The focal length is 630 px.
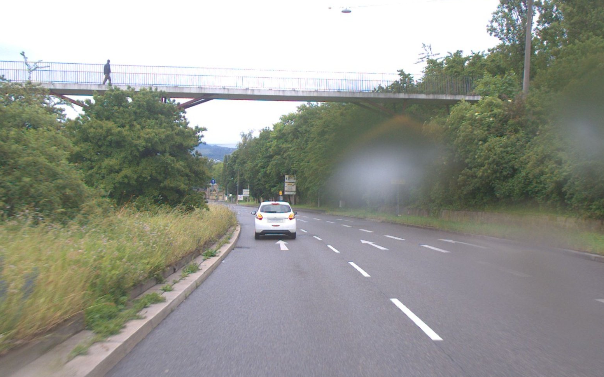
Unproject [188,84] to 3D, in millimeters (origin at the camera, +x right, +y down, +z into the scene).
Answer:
(-7130, -6223, 40002)

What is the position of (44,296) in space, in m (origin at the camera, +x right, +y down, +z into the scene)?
(-2.49, 1.00, 6.14)

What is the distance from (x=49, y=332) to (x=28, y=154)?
6839mm

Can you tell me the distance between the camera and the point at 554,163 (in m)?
23.9

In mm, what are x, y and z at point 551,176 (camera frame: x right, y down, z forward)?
(9273, -415, 23054)

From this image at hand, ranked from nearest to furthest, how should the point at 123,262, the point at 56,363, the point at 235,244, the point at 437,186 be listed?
1. the point at 56,363
2. the point at 123,262
3. the point at 235,244
4. the point at 437,186

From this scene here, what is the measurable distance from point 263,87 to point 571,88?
61.8 ft

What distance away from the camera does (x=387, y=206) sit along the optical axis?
51033mm

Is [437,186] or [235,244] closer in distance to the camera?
[235,244]

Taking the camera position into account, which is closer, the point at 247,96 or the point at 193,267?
the point at 193,267

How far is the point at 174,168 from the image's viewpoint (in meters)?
21.4

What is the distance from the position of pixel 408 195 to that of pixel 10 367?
44.0m

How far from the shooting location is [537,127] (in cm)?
2879

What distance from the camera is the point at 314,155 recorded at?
260 feet

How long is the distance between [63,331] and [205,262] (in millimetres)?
8061

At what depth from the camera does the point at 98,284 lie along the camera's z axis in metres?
7.54

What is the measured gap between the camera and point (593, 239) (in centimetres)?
1771

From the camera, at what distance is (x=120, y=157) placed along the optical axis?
20.9 m

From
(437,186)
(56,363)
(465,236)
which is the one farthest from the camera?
(437,186)

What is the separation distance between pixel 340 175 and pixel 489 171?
1679 inches

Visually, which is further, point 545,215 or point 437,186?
point 437,186

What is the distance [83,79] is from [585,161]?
30352 mm

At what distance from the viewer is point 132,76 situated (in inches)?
1700
